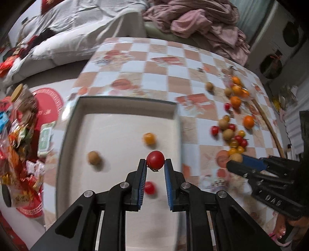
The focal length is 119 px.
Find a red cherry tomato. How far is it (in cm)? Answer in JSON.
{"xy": [155, 159], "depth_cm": 11.2}
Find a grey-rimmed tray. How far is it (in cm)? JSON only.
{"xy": [123, 100], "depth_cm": 22.0}
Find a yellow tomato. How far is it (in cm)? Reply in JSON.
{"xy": [149, 138], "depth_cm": 20.2}
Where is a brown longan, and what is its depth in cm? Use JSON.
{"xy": [94, 158], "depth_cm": 17.3}
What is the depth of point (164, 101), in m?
0.223
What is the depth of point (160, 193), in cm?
18.4
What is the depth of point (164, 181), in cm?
19.3
